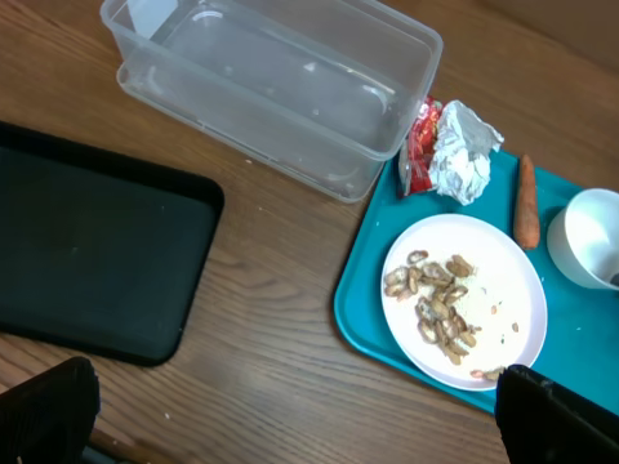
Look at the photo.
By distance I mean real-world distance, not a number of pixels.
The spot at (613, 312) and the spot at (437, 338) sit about 23 cm from each other.
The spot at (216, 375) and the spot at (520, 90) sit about 55 cm from each other.
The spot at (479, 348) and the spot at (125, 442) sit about 35 cm from each other.
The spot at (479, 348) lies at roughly 44 cm from the camera.
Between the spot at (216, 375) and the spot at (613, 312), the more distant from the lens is the spot at (613, 312).
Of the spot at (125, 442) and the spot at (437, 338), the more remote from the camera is the spot at (437, 338).
